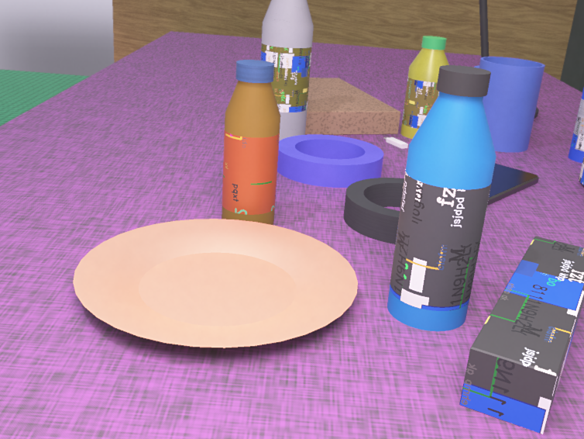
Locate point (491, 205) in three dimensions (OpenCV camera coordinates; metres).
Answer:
(0.197, -0.013, 0.667)

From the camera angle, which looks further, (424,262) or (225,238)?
(225,238)

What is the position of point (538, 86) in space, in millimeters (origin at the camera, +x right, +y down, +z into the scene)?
(308, -166, 844)

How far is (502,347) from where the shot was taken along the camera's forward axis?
1.154ft

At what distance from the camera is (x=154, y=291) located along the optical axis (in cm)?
45.1

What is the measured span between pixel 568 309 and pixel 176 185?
0.389m

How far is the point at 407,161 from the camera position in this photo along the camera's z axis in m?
0.420

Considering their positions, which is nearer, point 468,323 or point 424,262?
point 424,262

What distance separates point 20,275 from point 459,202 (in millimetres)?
297

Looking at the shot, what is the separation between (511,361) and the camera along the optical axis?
342 mm

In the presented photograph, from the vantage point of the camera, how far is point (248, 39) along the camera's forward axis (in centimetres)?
171.0

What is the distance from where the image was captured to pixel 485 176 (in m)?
0.402

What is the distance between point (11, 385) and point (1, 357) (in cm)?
2.9

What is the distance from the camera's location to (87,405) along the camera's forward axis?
344 mm

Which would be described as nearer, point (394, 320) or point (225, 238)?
point (394, 320)

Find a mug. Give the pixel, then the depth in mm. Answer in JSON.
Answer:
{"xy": [511, 101], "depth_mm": 837}

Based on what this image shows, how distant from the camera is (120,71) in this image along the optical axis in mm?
1184

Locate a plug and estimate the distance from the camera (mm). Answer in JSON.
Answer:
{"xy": [396, 142], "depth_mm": 848}

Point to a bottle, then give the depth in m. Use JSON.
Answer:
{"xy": [251, 145], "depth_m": 0.539}

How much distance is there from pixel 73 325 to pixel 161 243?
0.361 ft

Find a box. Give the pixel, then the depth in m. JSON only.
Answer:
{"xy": [529, 336], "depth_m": 0.365}
